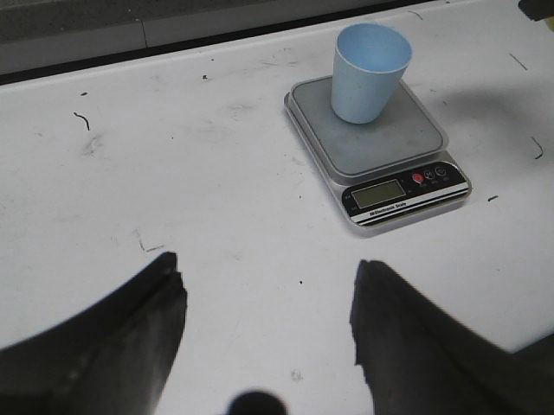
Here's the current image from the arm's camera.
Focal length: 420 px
### How far is point (12, 170) from me, looking through this camera, in cm? Format: JSON
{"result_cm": 44.8}

### Estimate the distance between the camera and point (475, 226). (Unit: cm) Format: JSON
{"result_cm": 44.9}

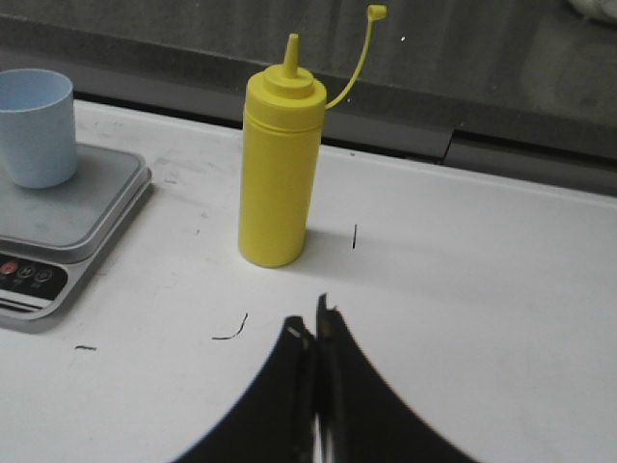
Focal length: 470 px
### How far is point (269, 184) from me, looking through this camera, in cm? Format: JSON
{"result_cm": 38.0}

### Estimate the distance between the camera and point (462, 256). (Unit: cm) Format: JSON
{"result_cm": 49.2}

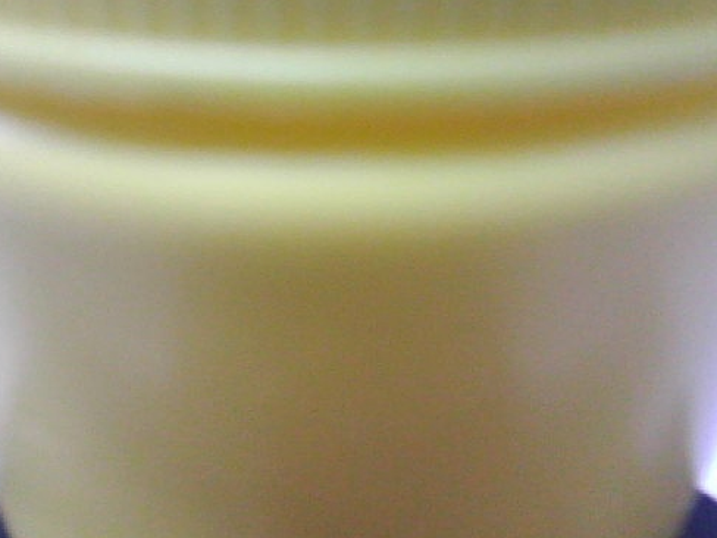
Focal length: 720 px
### How far is point (337, 297) from me, looking through this camera, in cm? Format: JSON
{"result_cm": 12.9}

### Estimate the distance between the camera and point (620, 479). (Unit: cm) Format: JSON
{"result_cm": 10.6}

